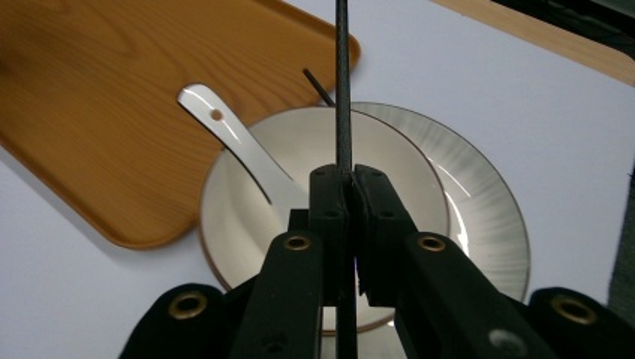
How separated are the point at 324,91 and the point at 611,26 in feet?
5.907

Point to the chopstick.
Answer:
(343,74)

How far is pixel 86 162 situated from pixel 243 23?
0.645 ft

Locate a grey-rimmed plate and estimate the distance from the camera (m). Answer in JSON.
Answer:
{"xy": [479, 195], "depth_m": 0.215}

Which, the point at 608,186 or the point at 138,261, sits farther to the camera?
the point at 608,186

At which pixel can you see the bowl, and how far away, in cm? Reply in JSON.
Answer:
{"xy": [247, 225], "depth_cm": 15.4}

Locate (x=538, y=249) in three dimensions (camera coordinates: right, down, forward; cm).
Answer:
(15.2, 4.8, 22.3)

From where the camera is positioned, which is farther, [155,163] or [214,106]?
[155,163]

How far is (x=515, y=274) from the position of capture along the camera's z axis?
18.3cm

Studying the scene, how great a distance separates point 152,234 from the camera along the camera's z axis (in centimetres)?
20.9

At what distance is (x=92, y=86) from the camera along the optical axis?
0.891 feet

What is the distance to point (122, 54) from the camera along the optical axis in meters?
0.294

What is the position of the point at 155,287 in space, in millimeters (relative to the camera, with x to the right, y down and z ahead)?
(-97, 65, 194)

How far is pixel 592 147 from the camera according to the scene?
275 millimetres

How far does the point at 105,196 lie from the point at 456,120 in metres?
0.278

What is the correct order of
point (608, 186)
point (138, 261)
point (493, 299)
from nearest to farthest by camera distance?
point (493, 299) < point (138, 261) < point (608, 186)

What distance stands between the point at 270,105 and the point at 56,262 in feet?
0.596

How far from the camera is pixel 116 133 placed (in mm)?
248

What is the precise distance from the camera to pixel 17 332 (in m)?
0.178

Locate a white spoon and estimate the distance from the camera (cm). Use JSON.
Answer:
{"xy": [225, 127], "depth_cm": 15.7}

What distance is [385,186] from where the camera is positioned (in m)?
0.093
